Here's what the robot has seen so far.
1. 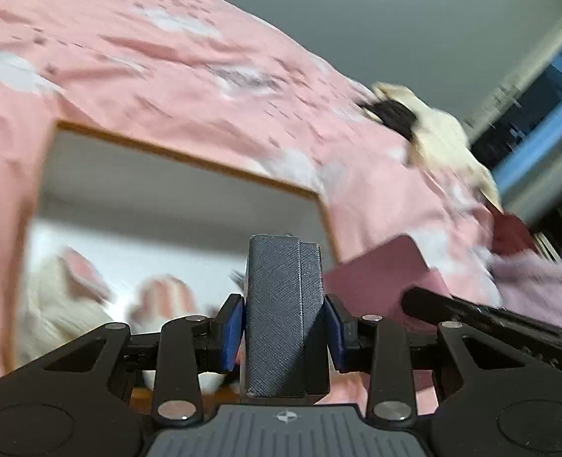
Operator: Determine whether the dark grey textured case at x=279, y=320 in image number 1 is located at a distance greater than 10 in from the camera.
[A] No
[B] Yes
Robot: A
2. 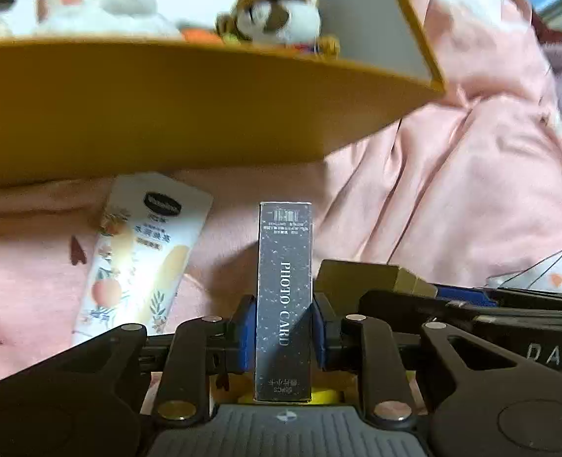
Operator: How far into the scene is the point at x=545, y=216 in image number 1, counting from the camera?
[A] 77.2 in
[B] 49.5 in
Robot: A
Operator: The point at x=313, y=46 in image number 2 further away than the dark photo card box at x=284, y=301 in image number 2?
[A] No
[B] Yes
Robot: B
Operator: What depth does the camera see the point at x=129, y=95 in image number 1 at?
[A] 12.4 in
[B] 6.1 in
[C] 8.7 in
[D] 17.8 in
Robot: D
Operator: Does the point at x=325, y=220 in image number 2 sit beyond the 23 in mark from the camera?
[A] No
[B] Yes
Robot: A
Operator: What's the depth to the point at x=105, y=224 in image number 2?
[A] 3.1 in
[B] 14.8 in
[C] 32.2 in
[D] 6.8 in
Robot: D
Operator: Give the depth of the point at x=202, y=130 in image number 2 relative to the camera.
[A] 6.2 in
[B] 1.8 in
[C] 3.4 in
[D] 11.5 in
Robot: A
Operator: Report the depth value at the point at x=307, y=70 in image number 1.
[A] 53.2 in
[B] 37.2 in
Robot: B
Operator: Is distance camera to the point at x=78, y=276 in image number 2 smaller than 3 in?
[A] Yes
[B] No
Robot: B
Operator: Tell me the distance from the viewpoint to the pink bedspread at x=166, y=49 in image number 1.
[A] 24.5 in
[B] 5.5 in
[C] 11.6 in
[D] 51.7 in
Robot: A
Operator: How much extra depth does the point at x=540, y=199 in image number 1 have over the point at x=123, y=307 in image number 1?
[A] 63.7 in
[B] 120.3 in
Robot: A
